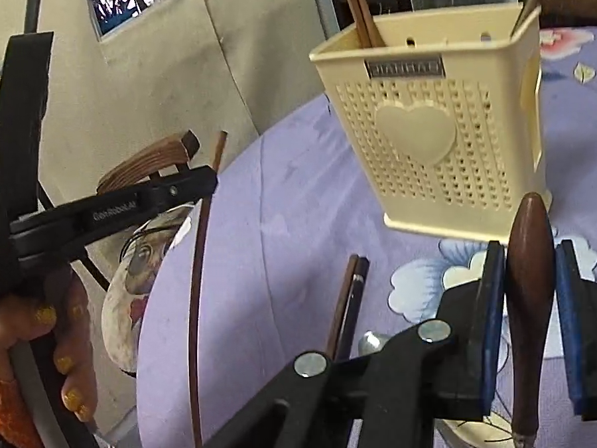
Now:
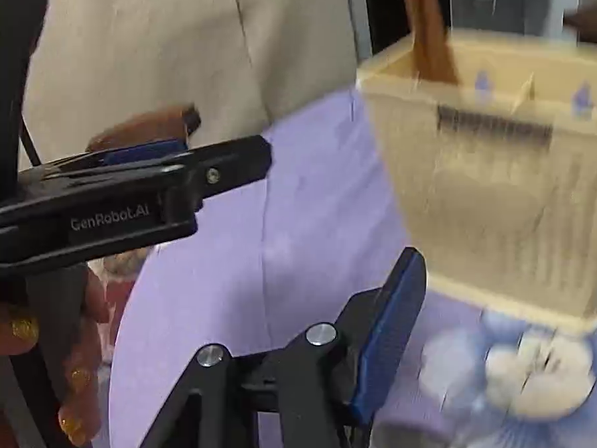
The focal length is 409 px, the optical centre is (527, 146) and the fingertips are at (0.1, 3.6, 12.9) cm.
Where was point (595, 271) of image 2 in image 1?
[516, 179]
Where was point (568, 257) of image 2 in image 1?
[489, 170]
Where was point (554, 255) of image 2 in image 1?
[479, 172]
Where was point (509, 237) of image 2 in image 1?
[443, 167]
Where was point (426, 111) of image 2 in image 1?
[359, 67]
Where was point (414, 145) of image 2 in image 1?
[356, 98]
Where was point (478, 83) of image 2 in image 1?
[404, 44]
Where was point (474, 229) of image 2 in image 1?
[417, 168]
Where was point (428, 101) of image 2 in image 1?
[356, 56]
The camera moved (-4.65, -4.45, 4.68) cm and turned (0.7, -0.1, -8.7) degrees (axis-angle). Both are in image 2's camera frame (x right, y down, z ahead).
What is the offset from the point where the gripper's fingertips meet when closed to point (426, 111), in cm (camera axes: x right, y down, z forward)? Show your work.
In image 1: (359, 67)
Lens distortion: too large to triangulate
Estimated depth ~ 18.0 cm
Right of the camera = (x - centre x) * depth / focal length = (426 - 527) * 18.0 / 409 = -4.4 cm
Down from the camera = (y - centre y) * depth / focal length = (111 - 146) * 18.0 / 409 = -1.5 cm
From the fingertips = (right, down, depth) - fingertips = (-4.4, -1.5, 18.0) - (0.1, 3.6, 12.9) = (-4.5, -5.1, 5.1) cm
Would the fingertips close on that exact spot? no
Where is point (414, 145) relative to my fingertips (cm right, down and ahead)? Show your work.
In image 1: (356, 98)
Lens distortion: too large to triangulate
Estimated depth ~ 19.6 cm
Right of the camera = (x - centre x) * depth / focal length = (414 - 527) * 19.6 / 409 = -5.4 cm
Down from the camera = (y - centre y) * depth / focal length = (145 - 146) * 19.6 / 409 = 0.0 cm
From the fingertips = (right, down, depth) - fingertips = (-5.4, 0.0, 19.6) - (0.1, 3.6, 12.9) = (-5.5, -3.6, 6.7) cm
Would the fingertips close on that exact spot? no
